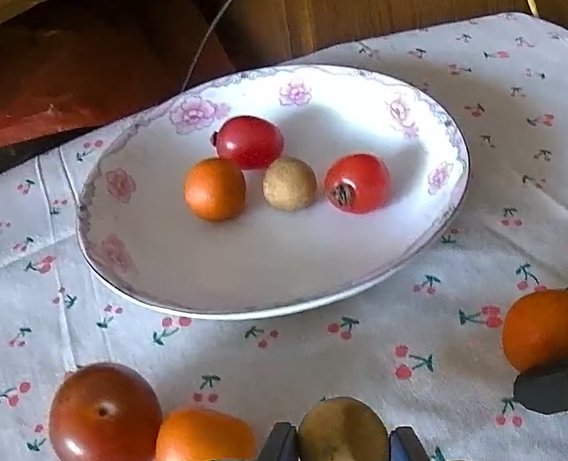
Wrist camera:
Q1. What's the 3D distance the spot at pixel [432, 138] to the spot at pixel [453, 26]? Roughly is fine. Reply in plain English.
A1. roughly 7 inches

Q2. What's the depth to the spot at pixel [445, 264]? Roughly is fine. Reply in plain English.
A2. About 9 inches.

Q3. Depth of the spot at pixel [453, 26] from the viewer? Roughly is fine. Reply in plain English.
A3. Approximately 15 inches.

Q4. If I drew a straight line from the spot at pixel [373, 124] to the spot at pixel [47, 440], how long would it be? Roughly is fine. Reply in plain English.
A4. They're about 9 inches apart.

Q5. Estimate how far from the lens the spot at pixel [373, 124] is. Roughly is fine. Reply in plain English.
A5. Close to 11 inches.

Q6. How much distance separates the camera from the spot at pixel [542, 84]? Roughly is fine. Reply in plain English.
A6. It's about 13 inches away.

